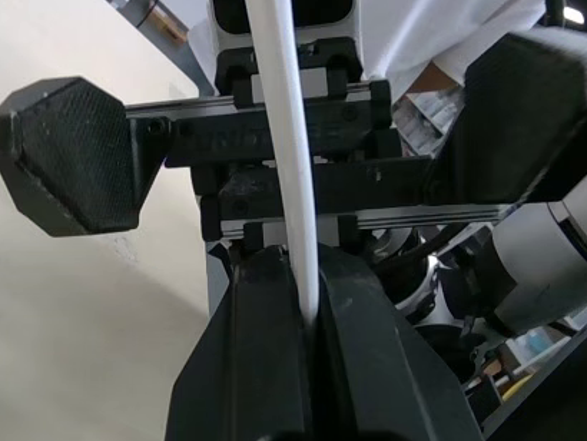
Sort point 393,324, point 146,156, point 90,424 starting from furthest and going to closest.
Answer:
point 90,424 > point 146,156 > point 393,324

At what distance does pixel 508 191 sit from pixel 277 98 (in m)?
0.060

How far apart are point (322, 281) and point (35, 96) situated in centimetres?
5.7

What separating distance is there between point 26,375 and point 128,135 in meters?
0.132

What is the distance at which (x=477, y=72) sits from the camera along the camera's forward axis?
123 millimetres

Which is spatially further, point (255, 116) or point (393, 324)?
point (255, 116)

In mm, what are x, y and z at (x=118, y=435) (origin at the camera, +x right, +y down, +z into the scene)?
(-71, 87, 222)

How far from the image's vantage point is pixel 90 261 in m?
0.284

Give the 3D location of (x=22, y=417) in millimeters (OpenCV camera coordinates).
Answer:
(-96, 70, 192)

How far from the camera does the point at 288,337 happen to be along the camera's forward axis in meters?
0.066

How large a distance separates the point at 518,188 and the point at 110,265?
239mm

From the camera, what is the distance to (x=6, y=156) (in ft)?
0.270

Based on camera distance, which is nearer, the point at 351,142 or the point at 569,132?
the point at 569,132

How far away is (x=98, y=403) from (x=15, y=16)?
326 mm

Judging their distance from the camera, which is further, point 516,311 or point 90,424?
point 516,311

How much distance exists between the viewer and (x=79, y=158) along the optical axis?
0.100 meters

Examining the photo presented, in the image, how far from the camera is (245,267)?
79mm

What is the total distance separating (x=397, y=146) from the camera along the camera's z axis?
0.147 m

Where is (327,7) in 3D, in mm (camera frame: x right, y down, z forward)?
(9, -58, 154)

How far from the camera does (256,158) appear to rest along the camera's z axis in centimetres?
14.2

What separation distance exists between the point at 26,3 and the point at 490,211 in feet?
1.476

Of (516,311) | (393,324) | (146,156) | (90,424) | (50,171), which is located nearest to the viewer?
(393,324)

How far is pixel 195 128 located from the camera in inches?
5.63
